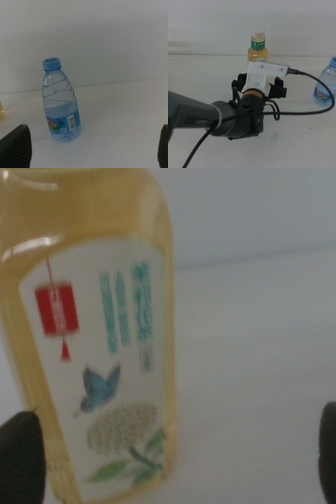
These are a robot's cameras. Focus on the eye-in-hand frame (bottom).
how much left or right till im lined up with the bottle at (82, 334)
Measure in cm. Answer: Left by 3.3 centimeters.
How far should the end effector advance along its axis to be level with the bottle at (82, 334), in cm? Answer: 4.4 centimeters.
